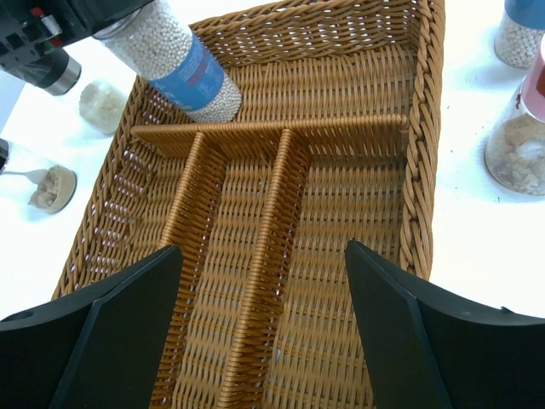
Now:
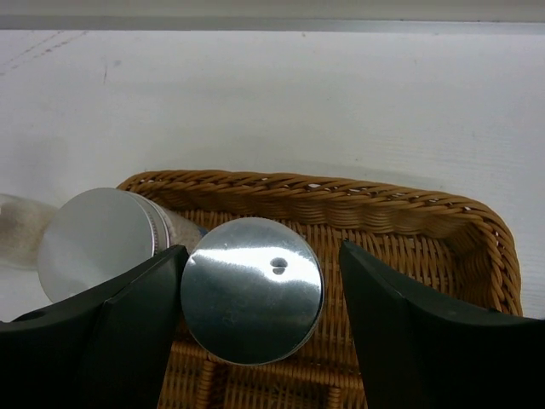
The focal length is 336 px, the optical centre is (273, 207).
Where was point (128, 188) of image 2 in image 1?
hidden
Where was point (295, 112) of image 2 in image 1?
out of view
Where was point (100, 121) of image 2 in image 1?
hidden
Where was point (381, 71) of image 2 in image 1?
out of view
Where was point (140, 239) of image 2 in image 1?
out of view
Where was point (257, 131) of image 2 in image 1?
hidden
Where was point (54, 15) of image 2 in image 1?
out of view
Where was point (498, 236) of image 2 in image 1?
out of view
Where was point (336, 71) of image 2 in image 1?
out of view
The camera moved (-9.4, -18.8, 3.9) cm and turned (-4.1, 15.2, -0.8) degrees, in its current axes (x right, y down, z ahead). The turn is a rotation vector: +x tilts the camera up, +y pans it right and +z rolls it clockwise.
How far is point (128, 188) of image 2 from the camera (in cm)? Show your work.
Same point in image 1: hidden, so can't triangulate
Estimated depth ≈ 26.2 cm
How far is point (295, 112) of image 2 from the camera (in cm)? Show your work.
Same point in image 1: out of view, so can't triangulate
Estimated depth ≈ 32.8 cm
